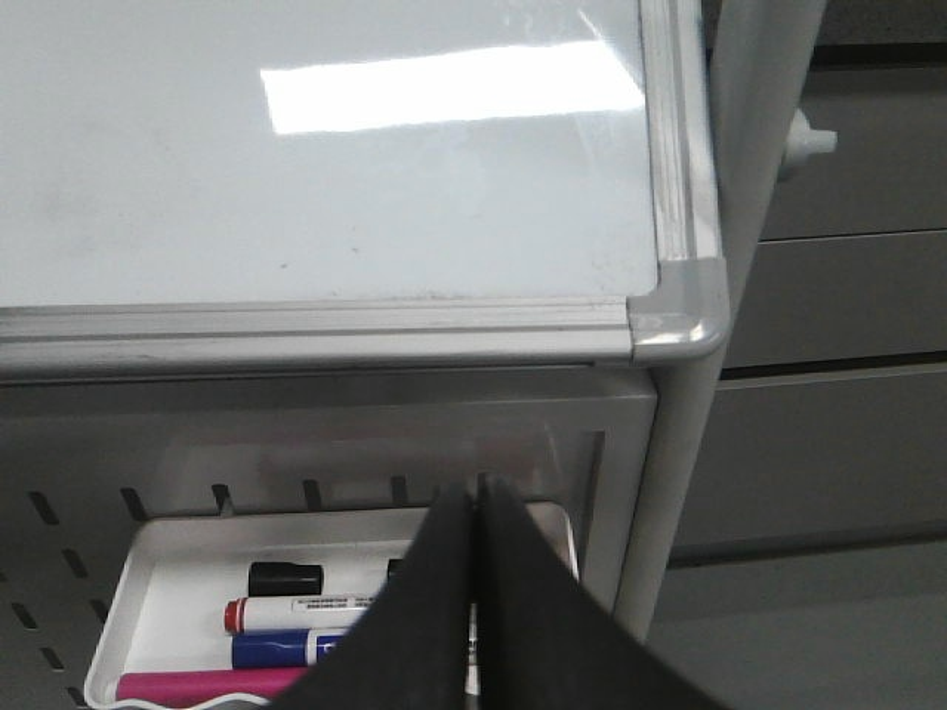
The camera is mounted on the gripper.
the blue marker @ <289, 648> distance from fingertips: 22 cm
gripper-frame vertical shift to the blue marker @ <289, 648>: 16 cm down
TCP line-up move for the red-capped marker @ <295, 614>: 8 cm left and 15 cm down
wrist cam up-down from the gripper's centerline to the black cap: 14 cm down
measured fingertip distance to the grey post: 20 cm
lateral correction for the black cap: left
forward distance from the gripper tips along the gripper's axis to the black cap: 17 cm
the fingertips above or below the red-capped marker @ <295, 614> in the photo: above
